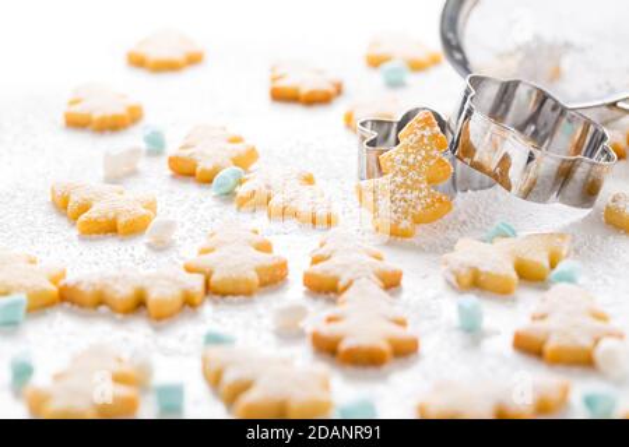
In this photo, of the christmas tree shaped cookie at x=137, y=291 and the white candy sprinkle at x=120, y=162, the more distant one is the white candy sprinkle.
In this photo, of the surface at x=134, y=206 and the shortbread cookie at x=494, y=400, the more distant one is the surface at x=134, y=206.
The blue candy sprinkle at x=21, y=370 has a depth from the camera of 23.9 inches.
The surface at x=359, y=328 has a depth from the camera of 24.4 inches.
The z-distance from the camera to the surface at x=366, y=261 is 26.0 inches.
